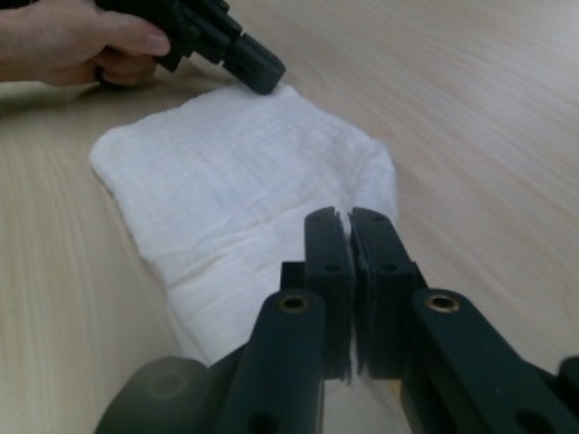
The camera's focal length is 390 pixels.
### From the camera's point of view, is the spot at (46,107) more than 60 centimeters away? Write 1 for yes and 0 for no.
0

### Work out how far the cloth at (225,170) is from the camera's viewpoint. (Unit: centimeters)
24.9 centimeters

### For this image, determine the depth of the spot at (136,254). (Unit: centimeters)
22.1 centimeters

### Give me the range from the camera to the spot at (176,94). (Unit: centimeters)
32.6 centimeters

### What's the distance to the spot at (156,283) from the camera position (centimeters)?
20.6 centimeters

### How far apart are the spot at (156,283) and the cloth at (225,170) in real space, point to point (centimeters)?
8.1 centimeters

